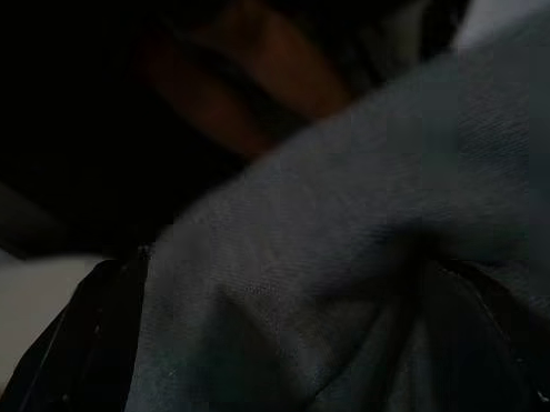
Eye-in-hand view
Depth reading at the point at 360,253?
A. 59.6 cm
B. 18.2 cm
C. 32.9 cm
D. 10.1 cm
D.
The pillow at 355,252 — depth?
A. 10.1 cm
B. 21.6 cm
A.
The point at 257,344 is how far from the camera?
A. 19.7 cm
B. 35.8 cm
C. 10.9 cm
C.
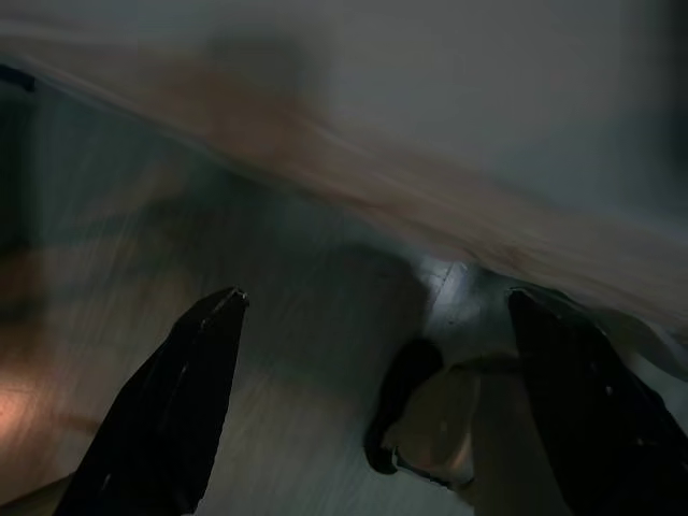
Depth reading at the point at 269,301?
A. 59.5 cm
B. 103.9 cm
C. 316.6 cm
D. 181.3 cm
A.
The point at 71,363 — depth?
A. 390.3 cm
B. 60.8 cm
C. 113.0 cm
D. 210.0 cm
B.
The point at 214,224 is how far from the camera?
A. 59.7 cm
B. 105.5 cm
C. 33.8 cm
A.
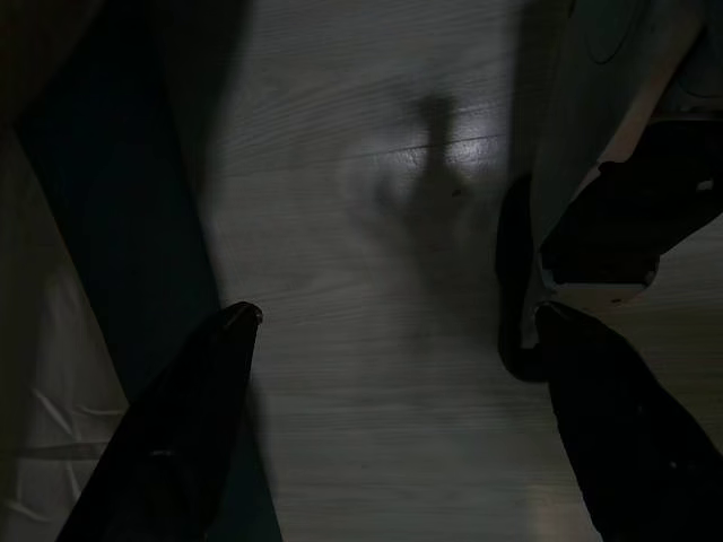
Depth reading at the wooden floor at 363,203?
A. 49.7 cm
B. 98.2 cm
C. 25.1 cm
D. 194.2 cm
A.
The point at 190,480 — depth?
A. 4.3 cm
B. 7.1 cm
B.
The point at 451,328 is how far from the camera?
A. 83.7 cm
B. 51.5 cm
B.
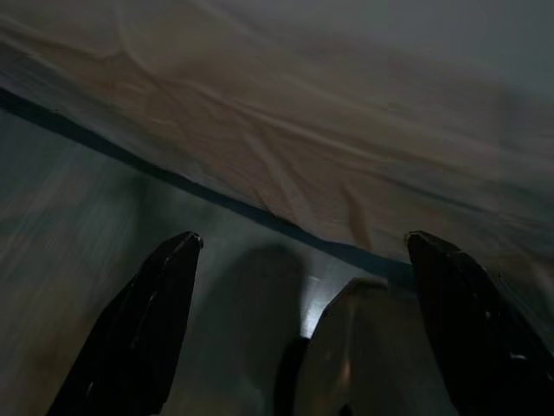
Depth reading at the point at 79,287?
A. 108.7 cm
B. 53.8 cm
B.
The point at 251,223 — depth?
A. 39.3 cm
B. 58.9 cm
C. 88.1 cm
B.
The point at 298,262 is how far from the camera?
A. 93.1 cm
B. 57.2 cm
B.
